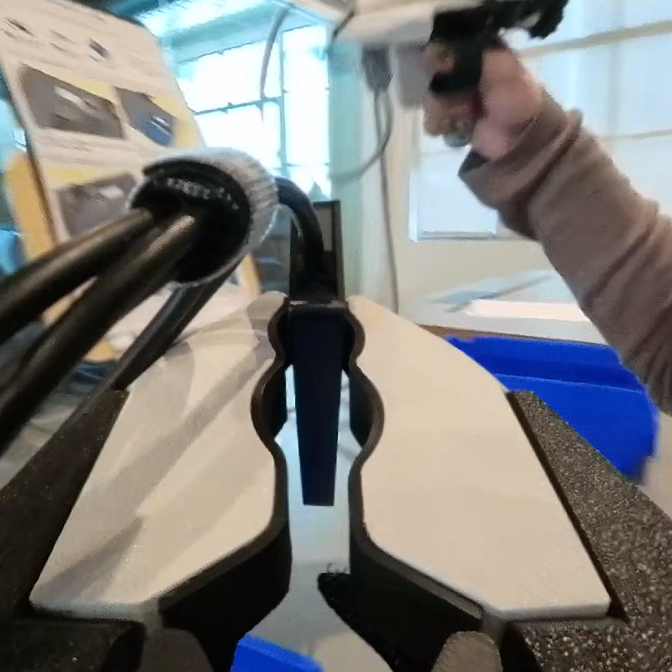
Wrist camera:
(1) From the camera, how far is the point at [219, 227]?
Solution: 0.080 m.
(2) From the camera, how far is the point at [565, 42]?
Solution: 4.084 m.
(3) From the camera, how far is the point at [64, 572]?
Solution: 0.065 m.
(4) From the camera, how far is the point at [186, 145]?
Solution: 0.779 m.
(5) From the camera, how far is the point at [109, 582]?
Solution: 0.064 m.
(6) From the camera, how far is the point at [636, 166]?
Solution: 3.984 m.
